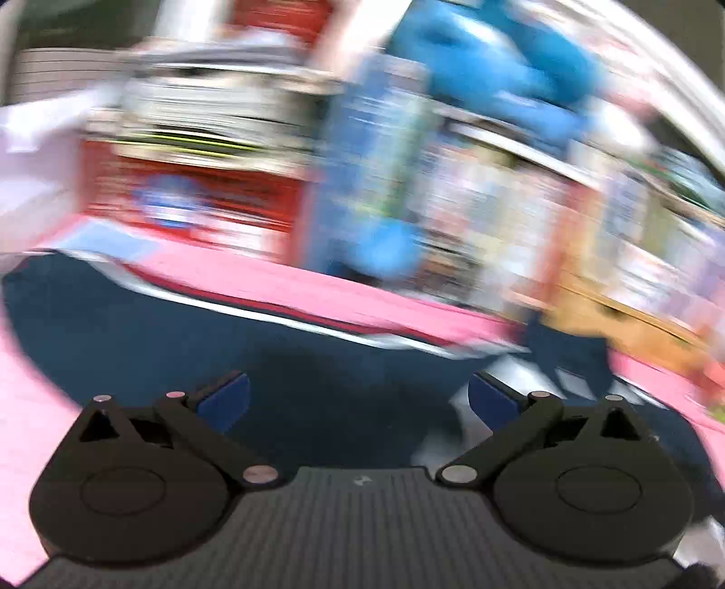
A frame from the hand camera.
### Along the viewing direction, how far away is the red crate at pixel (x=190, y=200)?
38.5 cm

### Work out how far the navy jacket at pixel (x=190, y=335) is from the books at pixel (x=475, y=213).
36.8 cm

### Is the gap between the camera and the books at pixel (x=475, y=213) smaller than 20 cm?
no

